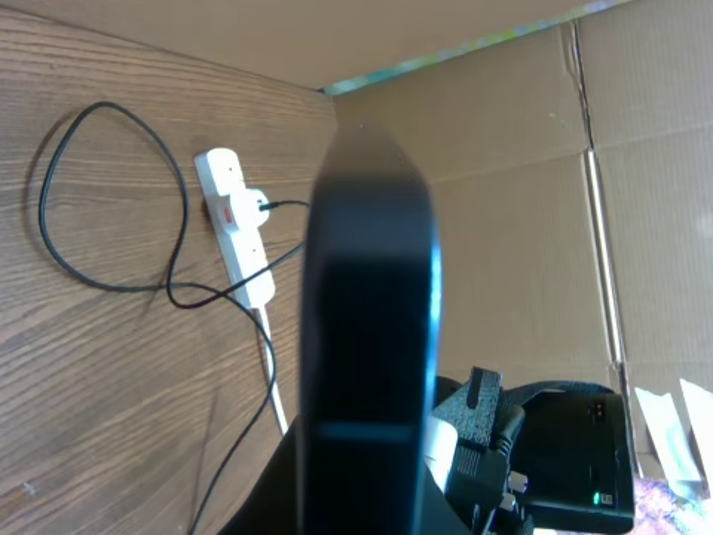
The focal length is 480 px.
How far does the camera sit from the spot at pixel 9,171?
About 38.5 centimeters.
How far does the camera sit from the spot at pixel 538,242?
About 89.7 centimeters.
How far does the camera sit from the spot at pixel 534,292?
About 91.7 centimeters.
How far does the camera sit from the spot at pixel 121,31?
About 49.8 centimeters.
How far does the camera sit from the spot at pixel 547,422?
About 23.9 centimeters.
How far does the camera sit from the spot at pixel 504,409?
About 25.1 centimeters.
